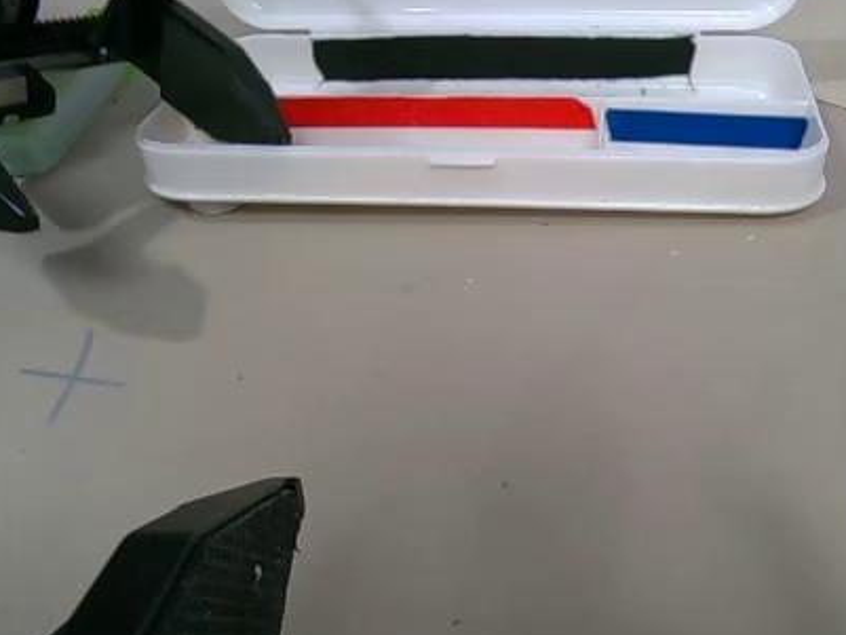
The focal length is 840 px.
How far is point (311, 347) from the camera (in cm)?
19.8
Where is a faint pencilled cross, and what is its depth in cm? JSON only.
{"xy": [74, 376], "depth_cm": 19.3}
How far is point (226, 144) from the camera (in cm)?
23.8
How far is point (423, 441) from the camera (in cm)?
17.4
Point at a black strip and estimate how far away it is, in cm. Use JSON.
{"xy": [370, 58], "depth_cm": 27.5}
